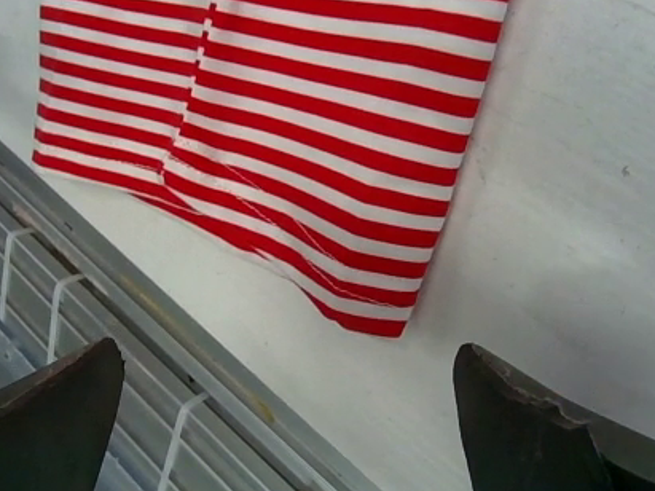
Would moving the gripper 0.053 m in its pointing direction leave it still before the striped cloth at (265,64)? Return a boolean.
True
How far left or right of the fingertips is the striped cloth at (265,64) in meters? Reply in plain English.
Seen from the wrist camera, the striped cloth at (265,64) is offset from the fingertips by 0.009 m to the left.
